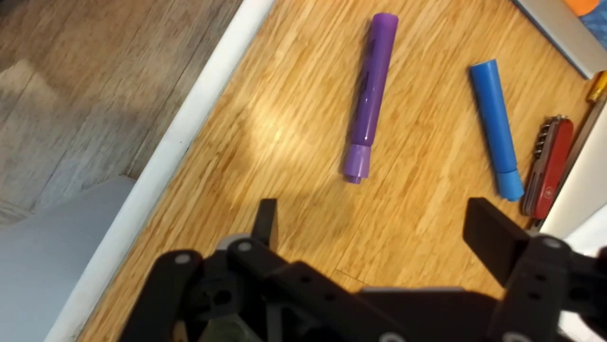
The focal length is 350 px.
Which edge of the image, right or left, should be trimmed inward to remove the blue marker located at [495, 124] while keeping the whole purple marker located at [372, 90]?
Right
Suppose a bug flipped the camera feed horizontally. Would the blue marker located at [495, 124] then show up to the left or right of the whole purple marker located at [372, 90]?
Left
